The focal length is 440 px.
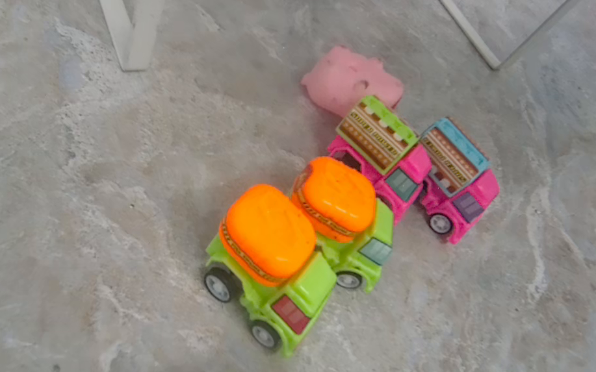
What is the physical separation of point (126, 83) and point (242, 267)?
0.335 ft

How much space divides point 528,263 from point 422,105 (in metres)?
0.103

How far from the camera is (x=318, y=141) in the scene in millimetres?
234

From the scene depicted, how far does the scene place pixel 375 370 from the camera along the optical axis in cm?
17.8

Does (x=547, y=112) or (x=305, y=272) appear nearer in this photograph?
(x=305, y=272)

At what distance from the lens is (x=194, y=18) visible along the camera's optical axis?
23.8 centimetres

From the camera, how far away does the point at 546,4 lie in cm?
51.1

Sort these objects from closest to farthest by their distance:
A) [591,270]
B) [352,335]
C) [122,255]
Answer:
[122,255], [352,335], [591,270]

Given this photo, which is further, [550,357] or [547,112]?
[547,112]

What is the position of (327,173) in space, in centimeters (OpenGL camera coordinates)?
(0.9, 0.4, -16.9)

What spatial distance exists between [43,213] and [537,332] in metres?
0.230

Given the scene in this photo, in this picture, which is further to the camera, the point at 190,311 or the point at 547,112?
the point at 547,112

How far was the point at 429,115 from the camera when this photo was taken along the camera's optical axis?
0.970 feet

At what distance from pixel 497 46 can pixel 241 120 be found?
10.60 inches

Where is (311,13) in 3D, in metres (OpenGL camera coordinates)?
(0.005, 0.104, -0.296)

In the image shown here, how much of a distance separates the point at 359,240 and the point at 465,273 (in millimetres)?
86

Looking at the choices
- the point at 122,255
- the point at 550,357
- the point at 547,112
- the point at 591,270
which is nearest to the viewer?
the point at 122,255

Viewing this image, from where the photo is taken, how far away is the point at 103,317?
134 mm

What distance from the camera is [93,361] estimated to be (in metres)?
0.127

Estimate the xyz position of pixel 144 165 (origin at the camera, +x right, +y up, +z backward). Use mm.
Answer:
(-64, 8, -173)

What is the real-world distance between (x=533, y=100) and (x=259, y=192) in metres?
0.299

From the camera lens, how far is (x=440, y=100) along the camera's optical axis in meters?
0.312

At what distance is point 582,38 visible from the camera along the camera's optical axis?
1.628 feet
